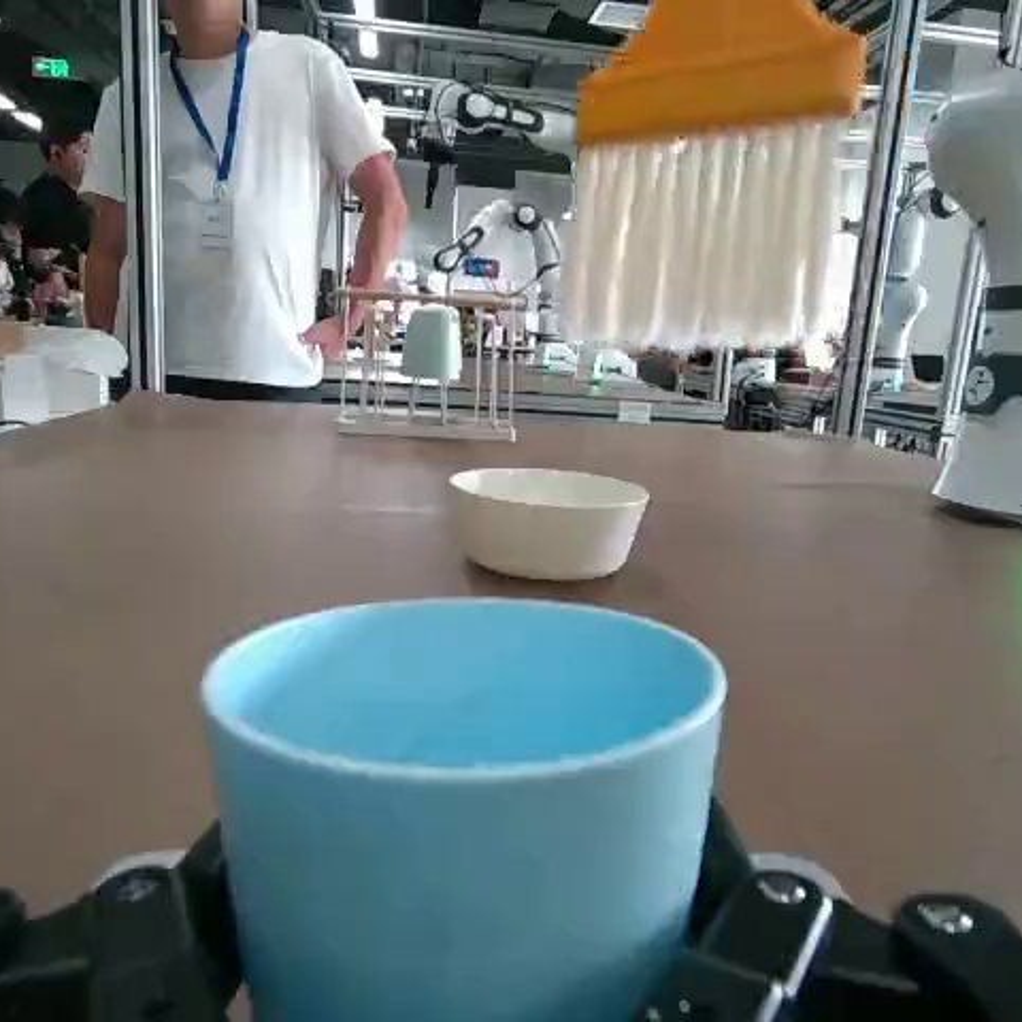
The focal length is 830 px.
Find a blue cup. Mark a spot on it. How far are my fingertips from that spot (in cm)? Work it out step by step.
Where the fingertips would meet: at (485, 791), depth ~ 15.6 cm
Blue cup: at (463, 786), depth ~ 8.7 cm
Ahead = object depth - fingertip depth = 8.7 - 15.6 = -6.9 cm
Right of the fingertips ~ 0.1 cm
Down from the fingertips ~ -2.3 cm
Distance = sqrt(ahead**2 + right**2 + down**2) = sqrt((-6.9)**2 + 0.1**2 + (-2.3)**2) = 7.3 cm
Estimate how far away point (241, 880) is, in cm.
10.2
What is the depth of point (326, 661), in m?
0.14
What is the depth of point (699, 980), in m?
0.08
